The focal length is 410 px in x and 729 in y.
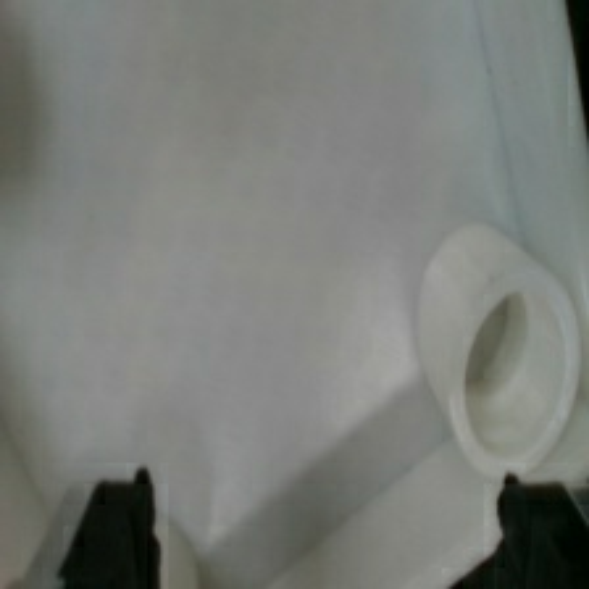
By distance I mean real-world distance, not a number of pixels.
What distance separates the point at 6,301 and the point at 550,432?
0.147m

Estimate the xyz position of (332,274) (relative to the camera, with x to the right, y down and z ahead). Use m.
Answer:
(0.010, -0.002, 0.121)

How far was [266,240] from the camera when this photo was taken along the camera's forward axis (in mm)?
118

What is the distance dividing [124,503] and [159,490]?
0.056m

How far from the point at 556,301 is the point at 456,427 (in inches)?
1.13

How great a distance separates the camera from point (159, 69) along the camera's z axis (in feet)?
0.358

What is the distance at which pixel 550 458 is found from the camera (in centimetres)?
10.8

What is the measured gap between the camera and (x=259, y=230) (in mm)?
117

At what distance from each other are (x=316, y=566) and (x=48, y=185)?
0.099m

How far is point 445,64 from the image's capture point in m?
0.113

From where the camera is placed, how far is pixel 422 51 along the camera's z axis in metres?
0.112

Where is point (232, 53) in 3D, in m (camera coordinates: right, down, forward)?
(-0.017, -0.035, 0.109)

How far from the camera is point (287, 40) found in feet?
0.360

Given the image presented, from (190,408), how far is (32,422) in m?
0.046

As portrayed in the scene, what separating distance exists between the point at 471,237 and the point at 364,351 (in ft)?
0.115

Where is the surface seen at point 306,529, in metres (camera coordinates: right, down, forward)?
(0.002, 0.044, 0.134)

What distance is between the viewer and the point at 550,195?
0.107 m

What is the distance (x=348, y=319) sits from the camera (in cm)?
12.3

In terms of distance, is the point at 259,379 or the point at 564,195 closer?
the point at 564,195

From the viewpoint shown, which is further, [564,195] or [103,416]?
[103,416]
